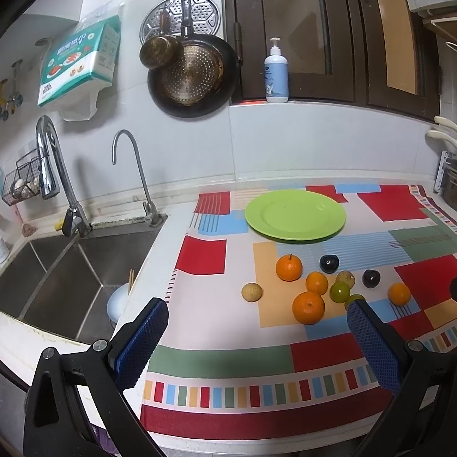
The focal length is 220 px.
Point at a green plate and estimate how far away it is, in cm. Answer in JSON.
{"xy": [282, 214], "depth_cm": 47.8}
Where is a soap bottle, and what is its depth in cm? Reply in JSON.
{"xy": [274, 64], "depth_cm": 40.2}
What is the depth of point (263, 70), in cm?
45.5
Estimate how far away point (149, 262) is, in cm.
37.3
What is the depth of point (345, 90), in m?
0.490
